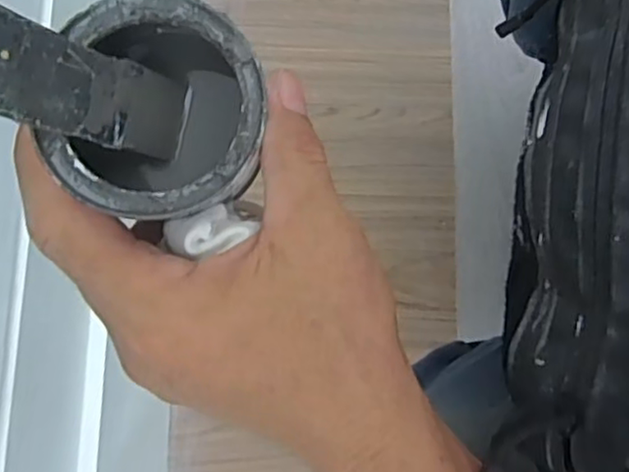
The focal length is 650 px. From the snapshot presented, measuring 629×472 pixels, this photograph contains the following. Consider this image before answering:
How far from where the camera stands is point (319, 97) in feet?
2.258

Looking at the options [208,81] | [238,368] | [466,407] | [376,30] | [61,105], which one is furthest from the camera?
[376,30]

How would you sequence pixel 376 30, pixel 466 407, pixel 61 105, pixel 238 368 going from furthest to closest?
pixel 376 30, pixel 466 407, pixel 238 368, pixel 61 105

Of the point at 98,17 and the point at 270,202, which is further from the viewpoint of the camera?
the point at 270,202

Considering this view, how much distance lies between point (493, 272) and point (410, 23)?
0.919ft

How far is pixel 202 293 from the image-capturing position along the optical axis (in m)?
0.202

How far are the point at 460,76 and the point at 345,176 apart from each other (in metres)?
0.166

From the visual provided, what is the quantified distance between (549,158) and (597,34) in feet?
0.181

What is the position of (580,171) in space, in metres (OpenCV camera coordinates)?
(0.103, -0.025, 0.247)

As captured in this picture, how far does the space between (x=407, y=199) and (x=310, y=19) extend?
22.4cm

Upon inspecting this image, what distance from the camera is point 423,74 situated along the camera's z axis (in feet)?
2.253

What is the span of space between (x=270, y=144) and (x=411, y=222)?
1.591ft

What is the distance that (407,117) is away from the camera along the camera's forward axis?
0.683 m

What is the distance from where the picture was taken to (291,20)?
69.3cm

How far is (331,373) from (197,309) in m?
0.045

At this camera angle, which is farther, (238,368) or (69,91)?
(238,368)

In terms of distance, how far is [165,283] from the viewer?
0.201m

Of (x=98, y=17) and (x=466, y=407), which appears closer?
(x=98, y=17)

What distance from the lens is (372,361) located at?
0.699ft

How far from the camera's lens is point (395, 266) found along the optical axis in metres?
0.687

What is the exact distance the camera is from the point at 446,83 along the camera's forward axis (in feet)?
2.246

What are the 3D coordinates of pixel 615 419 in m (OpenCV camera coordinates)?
(0.097, 0.057, 0.217)

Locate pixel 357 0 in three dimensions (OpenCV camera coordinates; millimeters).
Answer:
(48, -262, 689)
